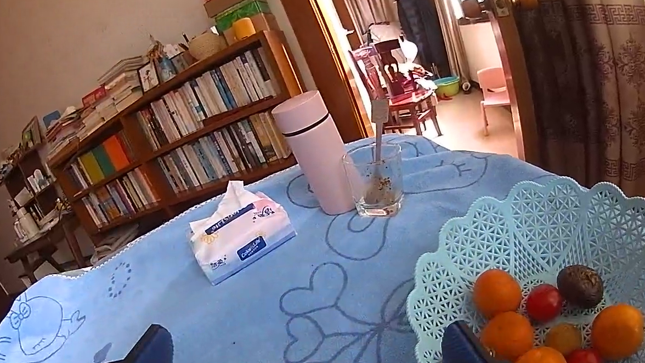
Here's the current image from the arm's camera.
[request] The pale blue lattice basket near [546, 227] stays put; if you carried the pink flask there, would you move it right or left across the image?
[reply] Right.
[request] Versus the tissue pack, is the pale blue lattice basket near [546, 227] further right or further left in the image?
[reply] Right.
[request] Is the tissue pack too wide for a parallel gripper with a 0.05 m stroke?
[reply] Yes.
[request] Judging by the image, which way, down or up, should the tissue pack go to reach the pink flask?
[reply] Up.
[request] which way does the pale blue lattice basket near [546, 227] move in the image to get to the pink flask, up or down?
[reply] Up.
[request] If the tissue pack were pushed to the pale blue lattice basket near [546, 227], would it move closer to the viewer or farther from the viewer?
[reply] Closer.
[request] Is the pale blue lattice basket near [546, 227] closer to the camera than the pink flask? Answer closer if so, farther if not.
[reply] Closer.
